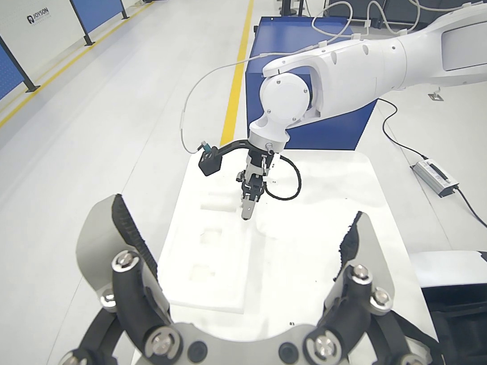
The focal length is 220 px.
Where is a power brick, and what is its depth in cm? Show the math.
Location: (436, 177)
Edges: (419, 161), (453, 193)
Apparent span = sqrt((453 - 419)^2 + (193 - 161)^2) = 47 px
Physical span ≈ 29.1 cm
Distance = focal length * physical span / apparent span = 220 * 29.1 / 47 = 136.2 cm
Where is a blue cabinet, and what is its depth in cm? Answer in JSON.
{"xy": [335, 128], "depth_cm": 72.9}
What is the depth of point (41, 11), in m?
2.38
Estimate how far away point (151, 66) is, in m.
2.58
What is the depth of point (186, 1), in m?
4.56
